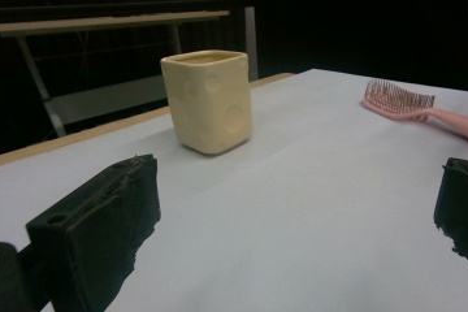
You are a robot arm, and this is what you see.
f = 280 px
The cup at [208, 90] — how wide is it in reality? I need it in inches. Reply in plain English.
Width-wise, the cup at [208, 90] comes in at 3.8 inches.

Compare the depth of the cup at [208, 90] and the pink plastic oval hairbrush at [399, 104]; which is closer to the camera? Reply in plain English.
Between the cup at [208, 90] and the pink plastic oval hairbrush at [399, 104], the one that comes first in depth is the cup.

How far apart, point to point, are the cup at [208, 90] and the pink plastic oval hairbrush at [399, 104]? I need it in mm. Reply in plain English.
The actual distance between the cup at [208, 90] and the pink plastic oval hairbrush at [399, 104] is close to 316 millimetres.

